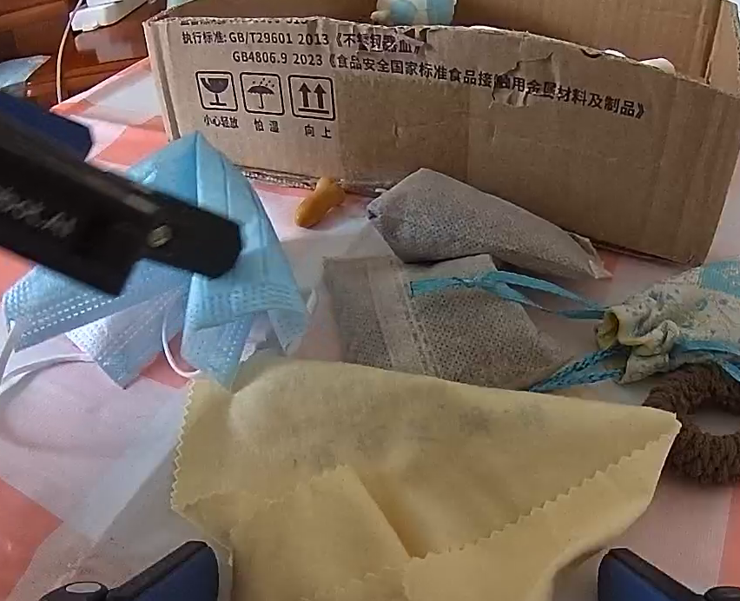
**which one closer to camera, the spot at pixel <510, 430> or the spot at pixel <703, 305>?**
The spot at pixel <510, 430> is nearer the lens.

**Measure how far the spot at pixel <460, 272> and the spot at pixel <224, 527> are from each other.**
The distance is about 101mm.

**I want to know how far the spot at pixel <373, 464> is from the spot at pixel <510, 430>.**
About 34mm.

**How far is the spot at pixel <224, 527> from where the picture was taken?**
It's roughly 146mm from the lens.

